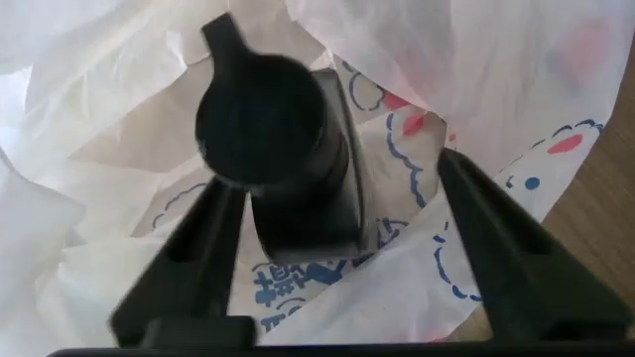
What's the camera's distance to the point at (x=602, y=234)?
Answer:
roughly 16.2 centimeters
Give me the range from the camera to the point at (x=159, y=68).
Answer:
roughly 19.5 centimeters
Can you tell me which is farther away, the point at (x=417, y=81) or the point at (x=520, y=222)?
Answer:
the point at (x=417, y=81)
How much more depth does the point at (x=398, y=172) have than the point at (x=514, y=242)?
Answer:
roughly 10.2 centimeters
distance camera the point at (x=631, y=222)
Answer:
roughly 16.2 centimeters
